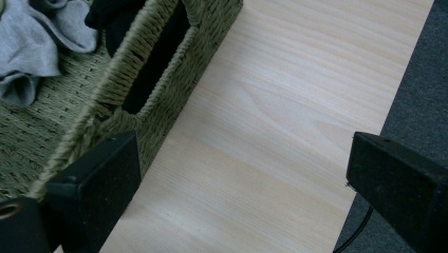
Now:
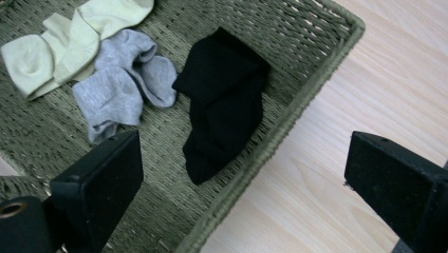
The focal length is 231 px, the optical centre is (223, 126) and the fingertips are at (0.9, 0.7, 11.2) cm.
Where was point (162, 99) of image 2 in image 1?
[82, 45]
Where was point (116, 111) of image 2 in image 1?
[28, 62]
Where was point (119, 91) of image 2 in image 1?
[31, 42]
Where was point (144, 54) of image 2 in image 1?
[55, 1]
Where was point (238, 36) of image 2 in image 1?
out of view
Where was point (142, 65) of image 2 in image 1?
[55, 13]
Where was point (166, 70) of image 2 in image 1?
[83, 14]
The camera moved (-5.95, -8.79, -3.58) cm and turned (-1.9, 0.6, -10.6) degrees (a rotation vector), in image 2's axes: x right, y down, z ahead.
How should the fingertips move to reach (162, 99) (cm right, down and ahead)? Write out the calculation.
Match in image 1: (82, 45)
Lens distortion: small
With the camera's turn undone = (82, 45) rotated by (1.9, -0.6, 10.6) degrees = (95, 10)
Disparity in y = 10 − 99 = -89 px
Pixels from centre = 10 − 126 = -116 px
Depth = (focal length × move down − pixels from centre × move ahead) ÷ disparity = (231 × (-8.79) − (-116) × (-3.58)) ÷ (-89) = (-2030.49 − 415.28) ÷ (-89) = -2445.77 ÷ (-89) = 27.5 cm
Right of the camera = (x − centre x) × depth ÷ focal length = (162 − 223) × 27.5 ÷ 231 = -7.3 cm
Down from the camera = (y − centre y) × depth ÷ focal length = (99 − 126) × 27.5 ÷ 231 = -3.2 cm
From the fingertips = (right, down, depth) − fingertips = (-7.3, -3.2, 27.5) − (0.9, 0.7, 11.2) = (-8.2, -3.9, 16.3) cm
Between the fingers? no
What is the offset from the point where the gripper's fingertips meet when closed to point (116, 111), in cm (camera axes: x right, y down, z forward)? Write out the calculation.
Match in image 1: (28, 62)
Lens distortion: small
With the camera's turn undone = (28, 62) rotated by (1.9, -0.6, 10.6) degrees = (38, 17)
Disparity in y = 17 − 111 = -94 px
Pixels from centre = 17 − 126 = -109 px
Depth = (focal length × move down − pixels from centre × move ahead) ÷ disparity = (231 × (-8.79) − (-109) × (-3.58)) ÷ (-94) = (-2030.49 − 390.22) ÷ (-94) = -2420.71 ÷ (-94) = 25.8 cm
Right of the camera = (x − centre x) × depth ÷ focal length = (116 − 223) × 25.8 ÷ 231 = -12.0 cm
Down from the camera = (y − centre y) × depth ÷ focal length = (111 − 126) × 25.8 ÷ 231 = -1.7 cm
From the fingertips = (right, down, depth) − fingertips = (-12.0, -1.7, 25.8) − (0.9, 0.7, 11.2) = (-12.9, -2.4, 14.6) cm
Between the fingers? no
